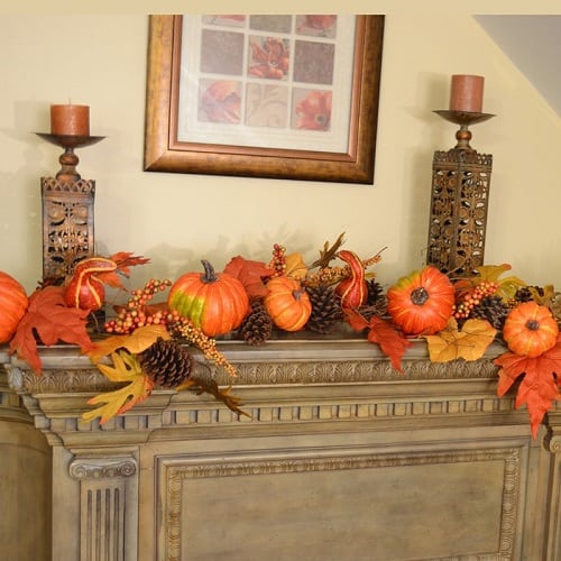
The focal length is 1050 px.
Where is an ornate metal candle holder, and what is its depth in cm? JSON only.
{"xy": [459, 201], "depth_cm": 220.6}
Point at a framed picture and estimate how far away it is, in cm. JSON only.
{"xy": [265, 95], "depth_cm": 222.6}
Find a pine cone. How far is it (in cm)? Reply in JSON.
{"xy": [166, 362], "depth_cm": 182.5}
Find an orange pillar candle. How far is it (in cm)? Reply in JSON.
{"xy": [70, 120], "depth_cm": 194.6}
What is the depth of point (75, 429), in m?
1.900
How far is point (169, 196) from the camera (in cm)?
220.6
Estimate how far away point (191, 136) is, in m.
2.181
